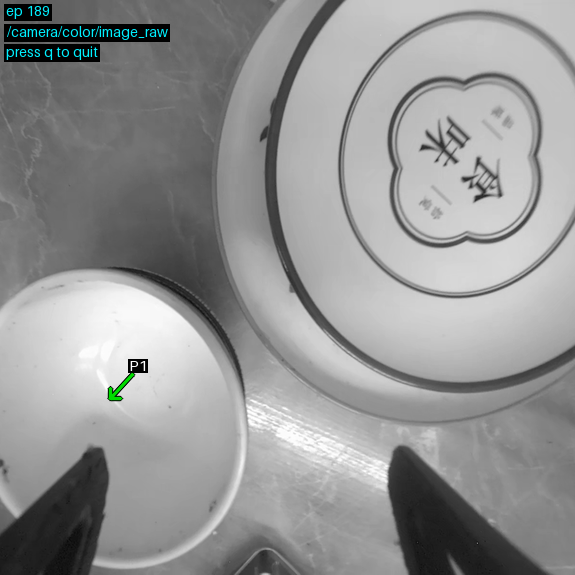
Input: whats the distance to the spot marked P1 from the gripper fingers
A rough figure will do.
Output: 12 cm.
